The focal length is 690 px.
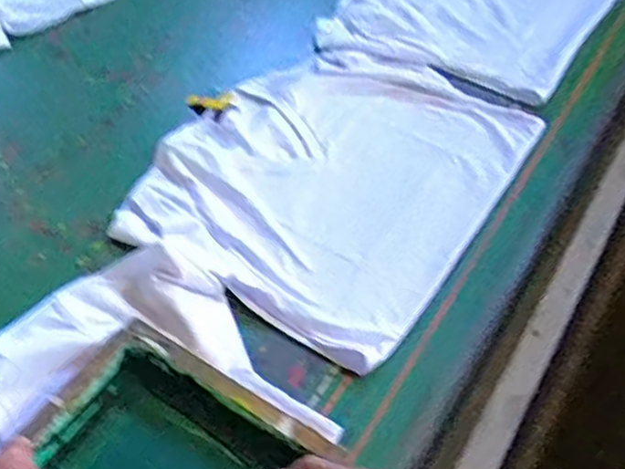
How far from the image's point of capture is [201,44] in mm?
1099

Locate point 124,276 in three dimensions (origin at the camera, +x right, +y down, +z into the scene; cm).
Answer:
(-21.3, 4.8, 76.4)

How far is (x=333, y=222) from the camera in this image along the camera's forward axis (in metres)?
0.885

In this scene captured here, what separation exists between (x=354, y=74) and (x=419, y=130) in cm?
13.7

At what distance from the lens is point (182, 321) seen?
28.63 inches

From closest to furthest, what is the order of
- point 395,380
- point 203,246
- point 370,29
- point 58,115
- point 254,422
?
point 254,422 < point 395,380 < point 203,246 < point 58,115 < point 370,29

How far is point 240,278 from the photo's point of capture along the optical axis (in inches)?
30.63

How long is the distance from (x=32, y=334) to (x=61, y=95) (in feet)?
1.421

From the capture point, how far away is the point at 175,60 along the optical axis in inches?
41.95

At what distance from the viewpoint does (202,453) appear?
647 mm

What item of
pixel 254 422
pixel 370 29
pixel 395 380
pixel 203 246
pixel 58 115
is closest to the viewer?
pixel 254 422

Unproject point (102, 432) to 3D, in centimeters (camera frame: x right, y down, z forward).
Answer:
(-20.6, 19.4, 64.5)

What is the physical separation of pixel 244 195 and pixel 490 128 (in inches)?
14.90

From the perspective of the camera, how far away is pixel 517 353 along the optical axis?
2.643 ft

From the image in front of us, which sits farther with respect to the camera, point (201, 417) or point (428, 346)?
point (428, 346)

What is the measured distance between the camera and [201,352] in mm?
707

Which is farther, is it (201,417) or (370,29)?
(370,29)

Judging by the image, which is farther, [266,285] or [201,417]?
[266,285]

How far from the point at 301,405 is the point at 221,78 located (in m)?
0.556

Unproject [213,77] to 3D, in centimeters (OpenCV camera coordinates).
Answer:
(-15.2, -23.0, 105.7)

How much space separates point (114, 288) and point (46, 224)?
0.138m

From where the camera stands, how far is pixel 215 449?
0.649 m

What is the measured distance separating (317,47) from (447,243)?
1.300 feet
